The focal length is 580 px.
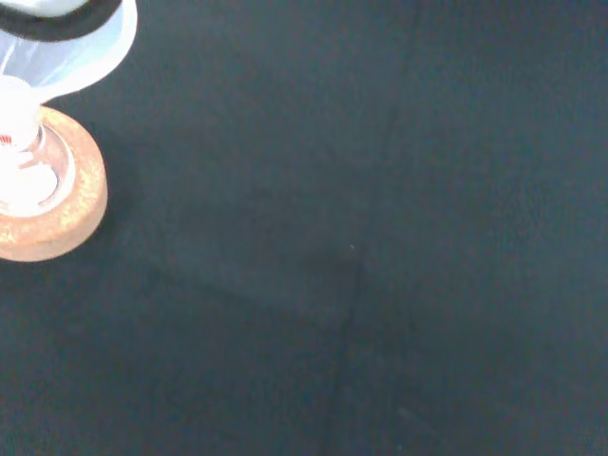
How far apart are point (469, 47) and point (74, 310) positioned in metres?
0.342

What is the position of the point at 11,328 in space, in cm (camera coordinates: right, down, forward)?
(-15.2, 5.1, 30.2)

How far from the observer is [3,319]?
0.302 meters

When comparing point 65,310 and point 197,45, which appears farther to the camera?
point 197,45

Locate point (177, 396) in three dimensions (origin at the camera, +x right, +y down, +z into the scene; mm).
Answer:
(-69, 90, 312)

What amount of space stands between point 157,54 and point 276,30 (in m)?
0.086

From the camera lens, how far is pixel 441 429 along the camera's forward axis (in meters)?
0.346

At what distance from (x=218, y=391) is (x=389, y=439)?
0.334 ft

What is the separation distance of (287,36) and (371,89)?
70 millimetres

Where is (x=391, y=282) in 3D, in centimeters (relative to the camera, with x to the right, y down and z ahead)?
(5.4, 3.4, 36.9)

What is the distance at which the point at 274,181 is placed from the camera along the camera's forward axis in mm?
369

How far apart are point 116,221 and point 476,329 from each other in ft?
0.761

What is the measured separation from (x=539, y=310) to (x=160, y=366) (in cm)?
24.8

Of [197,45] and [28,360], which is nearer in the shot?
[28,360]

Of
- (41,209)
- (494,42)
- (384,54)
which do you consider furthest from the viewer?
(494,42)

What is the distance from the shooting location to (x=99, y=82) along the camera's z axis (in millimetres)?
359

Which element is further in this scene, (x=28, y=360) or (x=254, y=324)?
(x=254, y=324)

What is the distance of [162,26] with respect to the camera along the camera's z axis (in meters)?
0.384

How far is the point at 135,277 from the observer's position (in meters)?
0.326

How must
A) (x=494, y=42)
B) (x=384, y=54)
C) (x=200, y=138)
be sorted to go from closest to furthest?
1. (x=200, y=138)
2. (x=384, y=54)
3. (x=494, y=42)

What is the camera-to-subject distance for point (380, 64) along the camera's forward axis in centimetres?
42.3

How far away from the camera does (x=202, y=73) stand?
0.381 meters

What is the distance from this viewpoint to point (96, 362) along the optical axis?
1.008 feet
